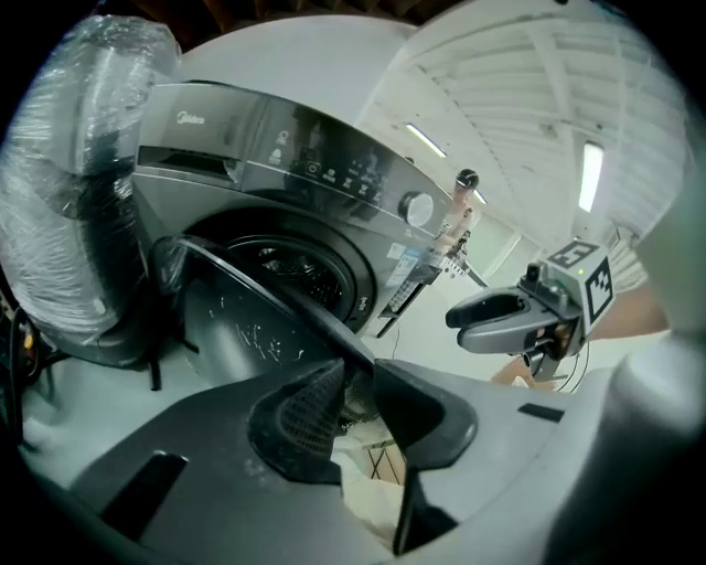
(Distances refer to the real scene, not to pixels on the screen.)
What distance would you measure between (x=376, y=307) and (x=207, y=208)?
41.1 centimetres

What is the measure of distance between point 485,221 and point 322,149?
23.091 feet

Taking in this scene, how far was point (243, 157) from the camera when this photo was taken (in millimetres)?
159

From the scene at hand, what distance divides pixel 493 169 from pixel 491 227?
301.8 cm

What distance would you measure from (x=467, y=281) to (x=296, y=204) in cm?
354.9

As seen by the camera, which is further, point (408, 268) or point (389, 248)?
point (408, 268)

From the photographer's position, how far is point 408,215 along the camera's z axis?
0.909ft

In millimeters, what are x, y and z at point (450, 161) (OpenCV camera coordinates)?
(2353, -2968, 3307)

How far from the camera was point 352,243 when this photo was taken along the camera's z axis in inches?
11.67

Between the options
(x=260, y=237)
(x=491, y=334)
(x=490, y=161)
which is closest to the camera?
(x=491, y=334)

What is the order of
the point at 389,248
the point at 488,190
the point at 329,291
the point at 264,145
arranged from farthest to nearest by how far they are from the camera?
the point at 488,190 > the point at 329,291 > the point at 389,248 > the point at 264,145

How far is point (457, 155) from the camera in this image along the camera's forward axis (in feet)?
9.587

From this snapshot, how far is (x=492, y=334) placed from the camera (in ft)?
0.387

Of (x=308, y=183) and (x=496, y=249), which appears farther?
(x=496, y=249)

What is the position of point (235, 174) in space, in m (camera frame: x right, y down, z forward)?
(-0.158, -0.138, 0.168)

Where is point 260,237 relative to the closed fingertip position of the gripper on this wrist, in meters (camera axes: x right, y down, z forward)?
(-0.159, -0.121, 0.129)

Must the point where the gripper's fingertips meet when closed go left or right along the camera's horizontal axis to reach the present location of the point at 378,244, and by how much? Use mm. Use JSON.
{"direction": "right", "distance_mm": 35}

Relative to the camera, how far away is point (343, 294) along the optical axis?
0.386m

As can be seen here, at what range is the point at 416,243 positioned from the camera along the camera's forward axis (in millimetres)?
351

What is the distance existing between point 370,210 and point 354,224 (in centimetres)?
3.5

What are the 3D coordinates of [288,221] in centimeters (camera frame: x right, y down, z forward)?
(-10.3, -9.0, 23.6)

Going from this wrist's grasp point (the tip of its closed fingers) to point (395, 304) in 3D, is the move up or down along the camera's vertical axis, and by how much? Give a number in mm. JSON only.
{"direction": "down", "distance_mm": 142}

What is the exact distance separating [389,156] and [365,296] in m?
0.301

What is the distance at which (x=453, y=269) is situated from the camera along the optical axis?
10.010 feet

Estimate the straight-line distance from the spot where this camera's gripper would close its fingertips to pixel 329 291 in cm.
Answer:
29.1

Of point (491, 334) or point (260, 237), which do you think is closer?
point (491, 334)

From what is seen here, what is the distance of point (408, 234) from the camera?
1.069ft
